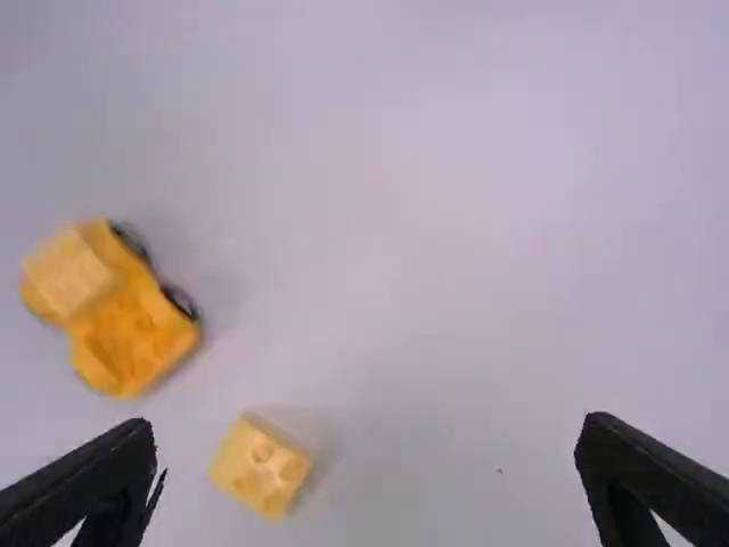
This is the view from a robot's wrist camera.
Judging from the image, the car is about 91 millimetres long.
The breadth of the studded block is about 47 millimetres.
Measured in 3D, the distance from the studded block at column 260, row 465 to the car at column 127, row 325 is 99 millimetres.
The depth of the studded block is 217 millimetres.
